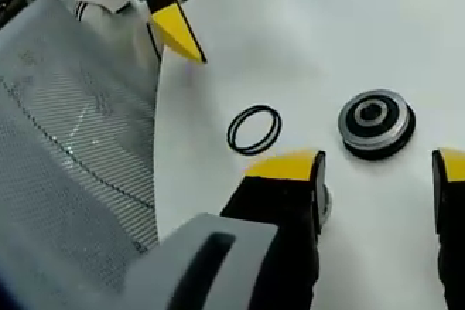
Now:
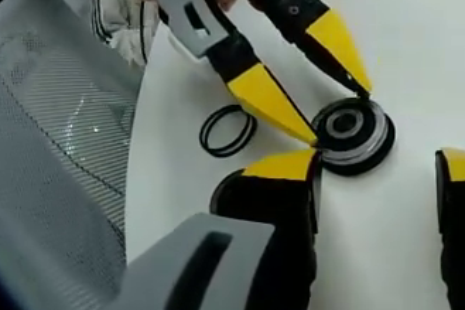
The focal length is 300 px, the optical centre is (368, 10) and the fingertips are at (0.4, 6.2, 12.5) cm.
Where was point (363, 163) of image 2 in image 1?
[386, 149]
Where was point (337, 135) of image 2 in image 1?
[363, 123]
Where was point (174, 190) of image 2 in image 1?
[205, 188]
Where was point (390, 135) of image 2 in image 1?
[411, 124]
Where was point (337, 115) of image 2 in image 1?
[364, 105]
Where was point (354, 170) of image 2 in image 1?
[376, 155]
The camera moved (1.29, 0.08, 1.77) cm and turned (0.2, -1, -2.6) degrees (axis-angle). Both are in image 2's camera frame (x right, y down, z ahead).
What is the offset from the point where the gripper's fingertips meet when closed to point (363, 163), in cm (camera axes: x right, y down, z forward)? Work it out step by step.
In image 1: (386, 149)
Lens distortion: too large to triangulate
Estimated depth ≈ 13.0 cm
Right of the camera ≈ -0.2 cm
Down from the camera ≈ 7.3 cm
From the fingertips = (right, down, depth) - fingertips = (-0.2, 7.3, 13.0) - (0.4, 6.2, 12.5) = (-0.6, 1.1, 0.5) cm
If I closed now, would that point be between the fingertips? maybe
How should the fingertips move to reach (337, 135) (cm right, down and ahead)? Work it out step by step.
In image 1: (363, 123)
Lens distortion: too large to triangulate
Estimated depth ≈ 13.8 cm
Right of the camera ≈ -1.5 cm
Down from the camera ≈ 6.1 cm
From the fingertips = (right, down, depth) - fingertips = (-1.5, 6.1, 13.8) - (0.4, 6.2, 12.5) = (-1.9, -0.1, 1.3) cm
If I closed now, would that point be between the fingertips? maybe
